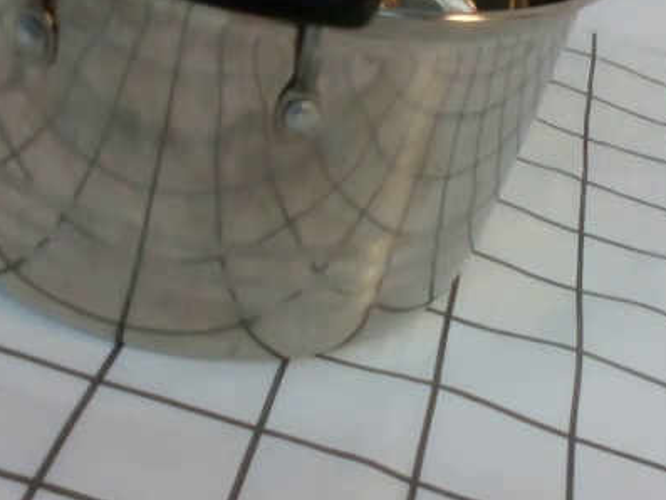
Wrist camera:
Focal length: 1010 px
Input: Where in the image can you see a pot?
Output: (210, 150)
